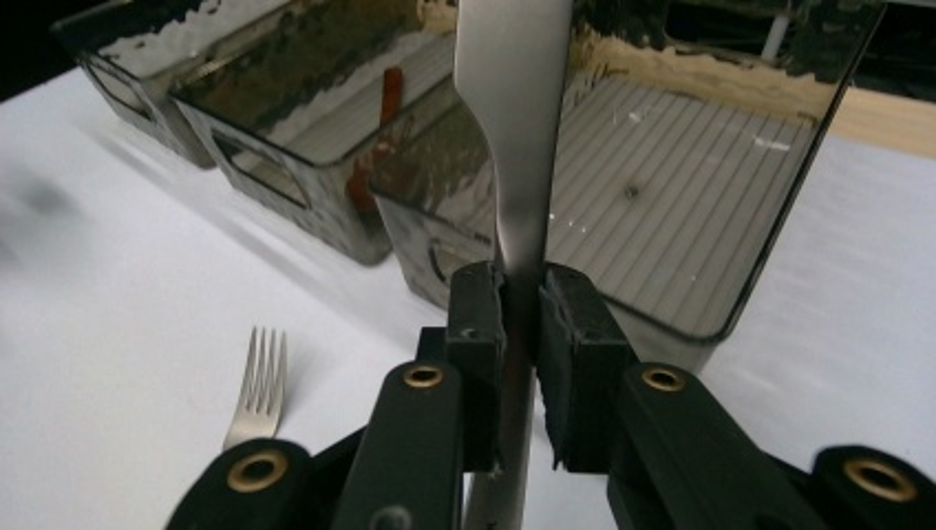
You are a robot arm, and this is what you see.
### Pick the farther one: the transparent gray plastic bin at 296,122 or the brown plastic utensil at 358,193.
the transparent gray plastic bin

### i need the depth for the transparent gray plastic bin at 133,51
around 42.2 centimeters

